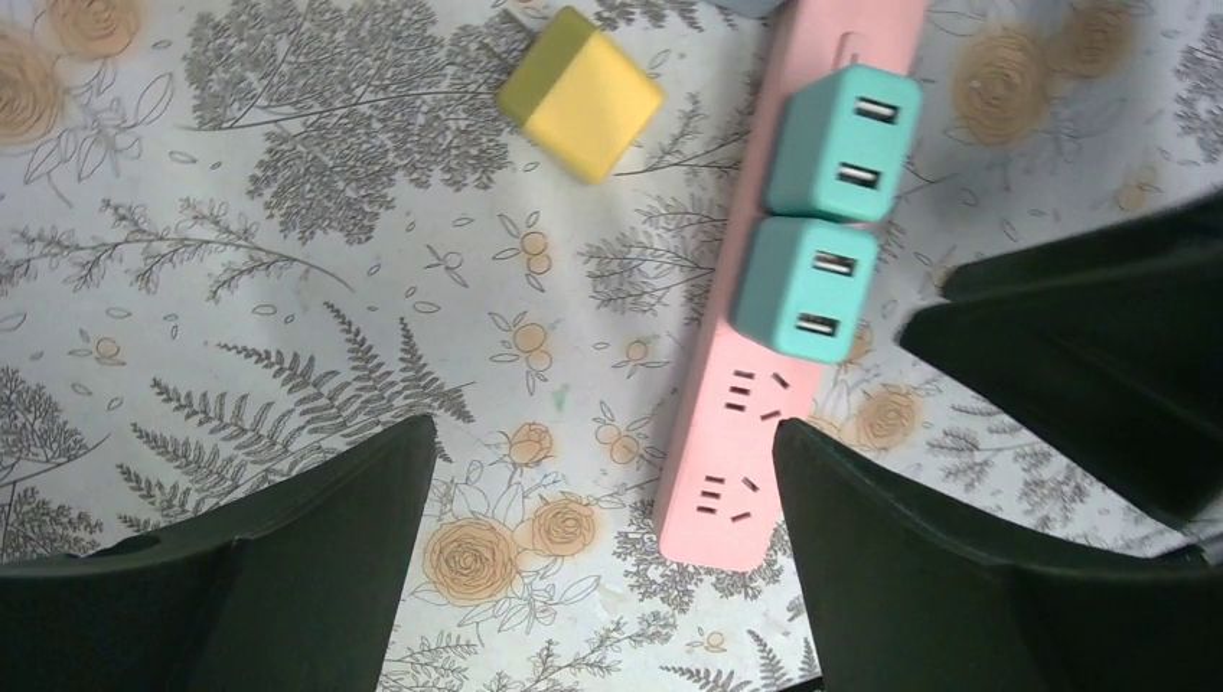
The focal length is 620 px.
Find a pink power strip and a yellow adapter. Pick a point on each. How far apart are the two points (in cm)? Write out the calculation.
Pink power strip: at (723, 462), depth ≈ 23.5 cm
Yellow adapter: at (581, 94), depth ≈ 20.4 cm
Gap in the image plane ≈ 13.7 cm
Depth gap = 23.5 - 20.4 = 3.1 cm
Straight-line distance = √(gap in the image plane² + depth gap²) = √(13.7² + 3.1²) = 14.0 cm
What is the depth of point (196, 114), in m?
0.22
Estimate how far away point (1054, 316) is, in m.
0.16
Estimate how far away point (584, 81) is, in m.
0.20
